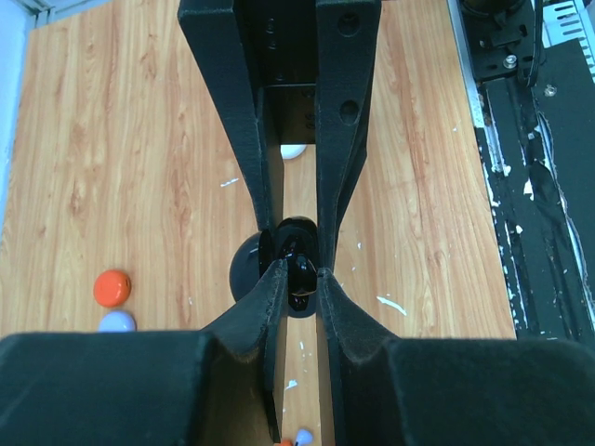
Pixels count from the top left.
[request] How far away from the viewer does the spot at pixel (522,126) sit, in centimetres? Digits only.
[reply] 37.6
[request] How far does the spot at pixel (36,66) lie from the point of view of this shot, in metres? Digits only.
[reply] 0.642
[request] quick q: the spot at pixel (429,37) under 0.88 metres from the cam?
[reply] yes
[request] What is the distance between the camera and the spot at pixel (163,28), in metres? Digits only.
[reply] 0.568
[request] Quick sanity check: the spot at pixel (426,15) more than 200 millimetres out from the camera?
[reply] yes
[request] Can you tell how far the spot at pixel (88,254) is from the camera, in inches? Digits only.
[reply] 20.2
